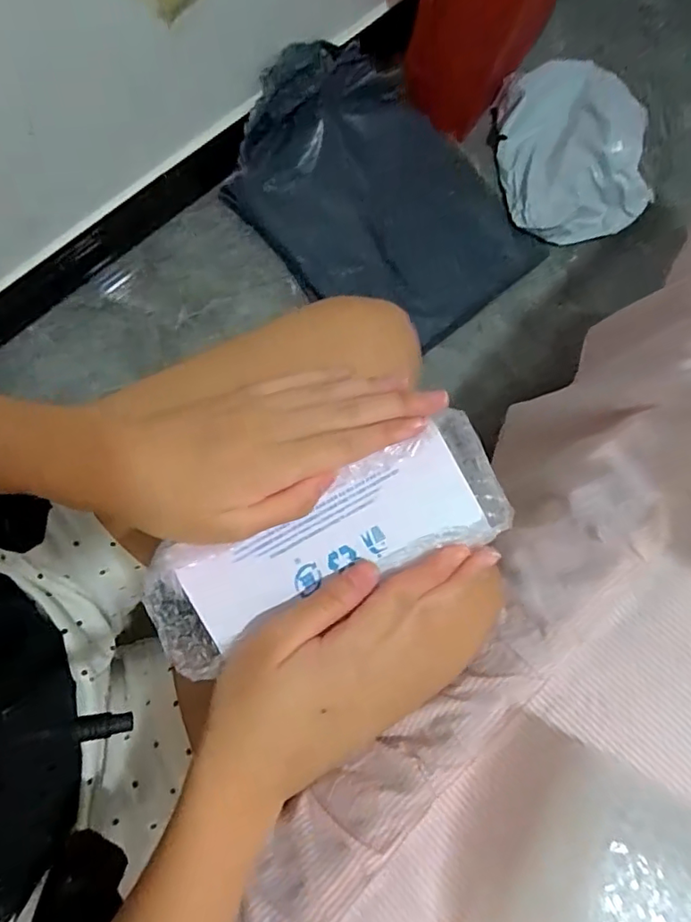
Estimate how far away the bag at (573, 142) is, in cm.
91.2
